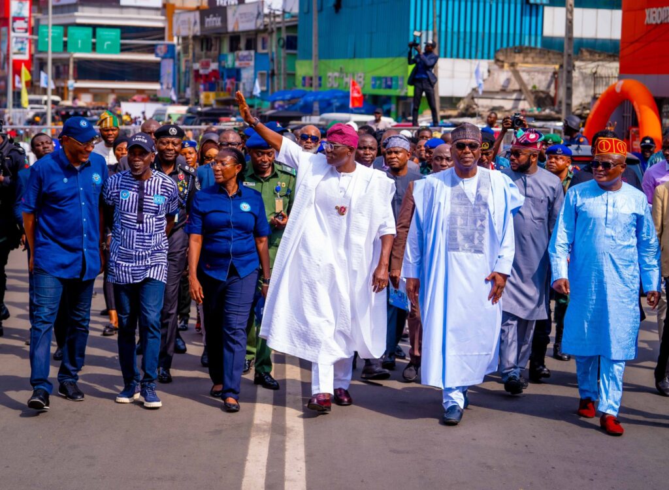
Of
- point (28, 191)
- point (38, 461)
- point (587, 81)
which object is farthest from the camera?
point (587, 81)

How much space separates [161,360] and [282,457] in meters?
2.40

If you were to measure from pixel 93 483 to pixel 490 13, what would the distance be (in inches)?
1787

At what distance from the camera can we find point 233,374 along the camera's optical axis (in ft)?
24.8

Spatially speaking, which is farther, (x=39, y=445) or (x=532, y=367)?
(x=532, y=367)

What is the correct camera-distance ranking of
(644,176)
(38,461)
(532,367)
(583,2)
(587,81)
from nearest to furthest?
(38,461) < (532,367) < (644,176) < (587,81) < (583,2)

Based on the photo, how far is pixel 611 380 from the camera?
7.29 metres

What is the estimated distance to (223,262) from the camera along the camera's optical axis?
25.1ft

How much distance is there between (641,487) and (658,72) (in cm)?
1843

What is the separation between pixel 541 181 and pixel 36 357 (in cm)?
416

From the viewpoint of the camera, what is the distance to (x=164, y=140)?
859cm

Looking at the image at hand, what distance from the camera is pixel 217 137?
1080 cm

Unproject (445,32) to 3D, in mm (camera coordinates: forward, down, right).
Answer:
(47969, -9547, 5009)

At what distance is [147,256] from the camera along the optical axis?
750cm

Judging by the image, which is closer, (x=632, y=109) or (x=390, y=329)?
(x=390, y=329)

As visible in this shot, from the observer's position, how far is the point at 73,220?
7578mm

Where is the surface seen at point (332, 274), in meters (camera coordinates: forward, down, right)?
(7.60, 0.21, -0.01)

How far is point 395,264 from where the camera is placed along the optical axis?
776 centimetres

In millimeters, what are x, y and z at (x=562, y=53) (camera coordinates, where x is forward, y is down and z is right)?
(45625, -8215, 9737)

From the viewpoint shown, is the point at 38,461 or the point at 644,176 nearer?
the point at 38,461

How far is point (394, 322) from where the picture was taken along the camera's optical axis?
30.3ft

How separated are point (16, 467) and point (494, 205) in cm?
360

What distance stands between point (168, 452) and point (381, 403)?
78.6 inches
